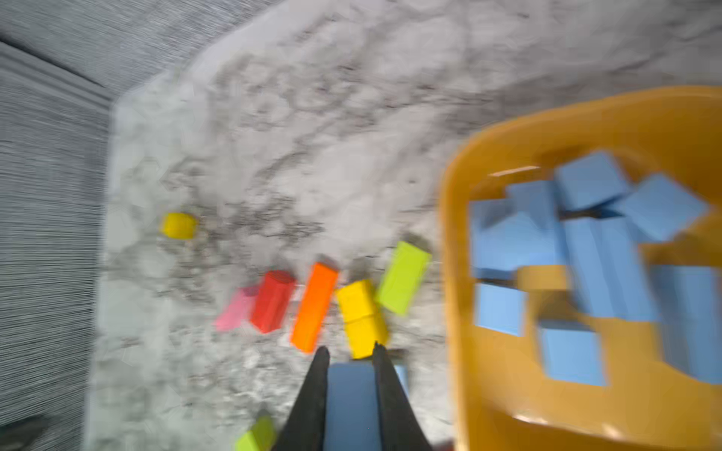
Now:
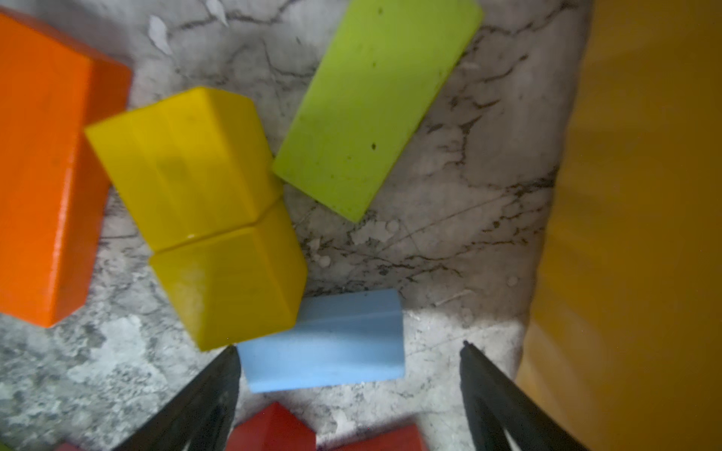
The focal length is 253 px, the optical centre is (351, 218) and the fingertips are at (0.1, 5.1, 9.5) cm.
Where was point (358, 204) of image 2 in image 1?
[401, 310]
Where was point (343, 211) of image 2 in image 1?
[396, 312]
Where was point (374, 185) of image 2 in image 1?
[408, 303]
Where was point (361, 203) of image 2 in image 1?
[401, 310]
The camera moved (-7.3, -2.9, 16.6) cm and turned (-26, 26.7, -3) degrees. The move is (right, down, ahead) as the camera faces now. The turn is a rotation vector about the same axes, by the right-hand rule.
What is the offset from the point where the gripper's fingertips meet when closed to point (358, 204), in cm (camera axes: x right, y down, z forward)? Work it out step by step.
Same point in image 1: (401, 310)
Lens distortion: small
With the camera's turn undone = (401, 310) rotated by (26, -26.7, 3) degrees = (277, 189)
Shift in x = 277 - 358 = -81 px
Pixels from centre = 277 - 351 = -74 px
Depth = (focal length * move right - pixels from centre * move ahead) / shift = (253 * (-7.3) - (-74) * 16.6) / (-81) = (-1846.9 - (-1228.4)) / (-81) = -618.5 / (-81) = 7.6 cm
Right of the camera = (x - centre x) * depth / focal length = (358 - 351) * 7.6 / 253 = 0.2 cm
Down from the camera = (y - centre y) * depth / focal length = (204 - 218) * 7.6 / 253 = -0.4 cm
From the fingertips = (right, down, depth) - fingertips = (0.2, -0.4, 7.6) - (0.1, 5.1, 9.5) = (0.1, -5.5, -1.9) cm
Would closing now pinch that exact spot? no
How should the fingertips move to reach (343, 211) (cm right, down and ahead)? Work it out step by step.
Same point in image 1: (396, 312)
Lens distortion: small
With the camera's turn undone = (396, 312) rotated by (26, -26.7, 3) degrees = (272, 191)
Shift in x = 272 - 343 = -71 px
Pixels from centre = 272 - 351 = -79 px
Depth = (focal length * move right - pixels from centre * move ahead) / shift = (253 * (-7.3) - (-79) * 16.6) / (-71) = (-1846.9 - (-1311.4)) / (-71) = -535.5 / (-71) = 7.5 cm
Right of the camera = (x - centre x) * depth / focal length = (343 - 351) * 7.5 / 253 = -0.2 cm
Down from the camera = (y - centre y) * depth / focal length = (211 - 218) * 7.5 / 253 = -0.2 cm
From the fingertips = (right, down, depth) - fingertips = (-0.2, -0.2, 7.5) - (0.1, 5.1, 9.5) = (-0.3, -5.3, -2.0) cm
Would closing now pinch that exact spot? no
